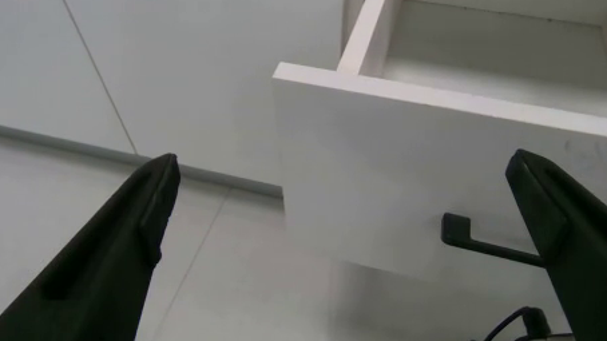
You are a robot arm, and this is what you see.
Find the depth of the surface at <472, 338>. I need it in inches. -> 26.6in
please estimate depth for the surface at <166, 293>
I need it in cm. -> 75.0cm
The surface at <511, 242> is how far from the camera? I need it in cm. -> 34.9cm
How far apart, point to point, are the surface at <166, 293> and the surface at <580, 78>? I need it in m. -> 0.704m
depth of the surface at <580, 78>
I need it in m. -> 0.553m
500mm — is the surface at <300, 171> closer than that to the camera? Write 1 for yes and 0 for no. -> 1
